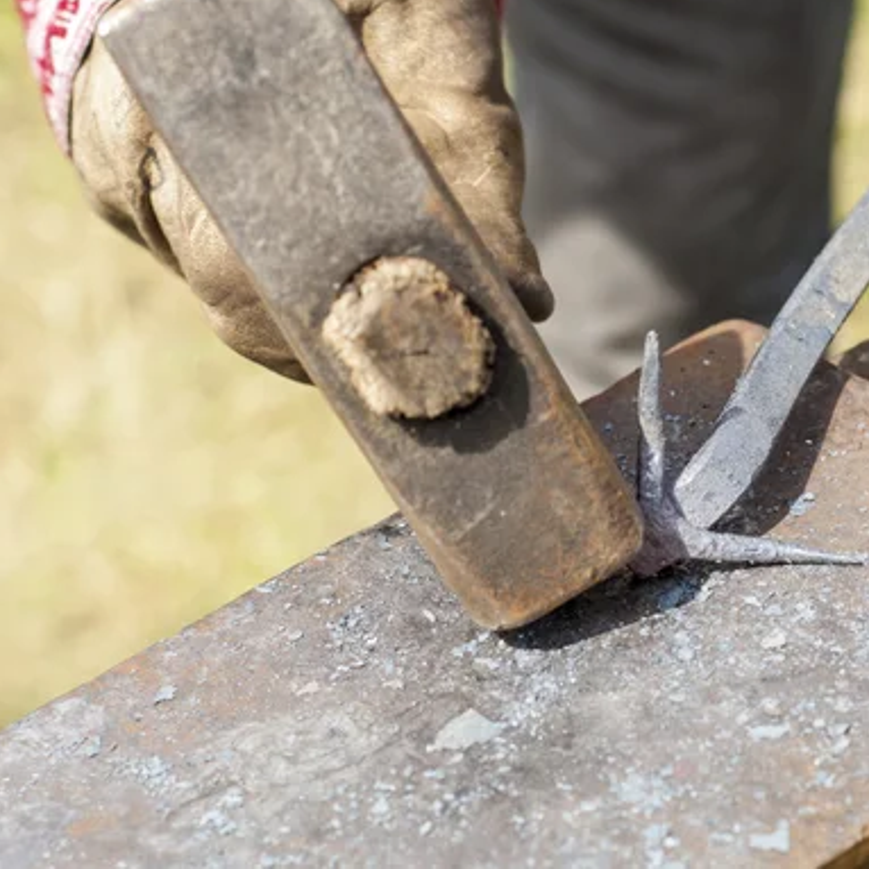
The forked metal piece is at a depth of 522 mm.
